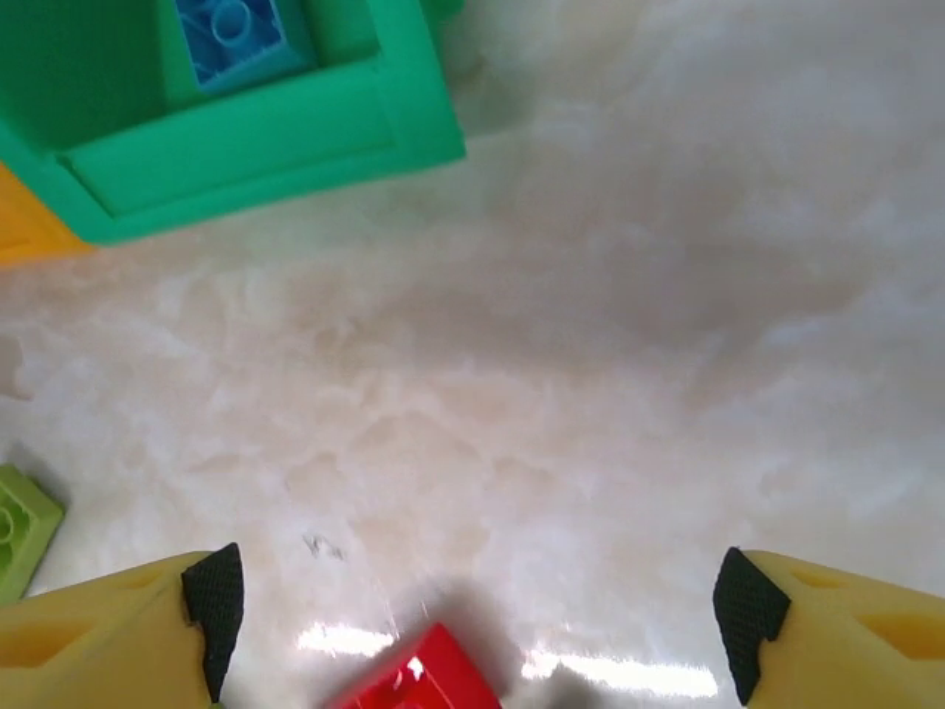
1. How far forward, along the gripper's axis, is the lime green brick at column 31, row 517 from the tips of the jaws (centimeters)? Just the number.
9.5
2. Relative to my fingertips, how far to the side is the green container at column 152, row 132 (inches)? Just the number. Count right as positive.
-3.3
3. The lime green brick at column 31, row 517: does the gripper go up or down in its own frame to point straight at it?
down
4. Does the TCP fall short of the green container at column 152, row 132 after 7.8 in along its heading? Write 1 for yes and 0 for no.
0
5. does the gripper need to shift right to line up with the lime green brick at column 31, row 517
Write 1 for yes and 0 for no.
0
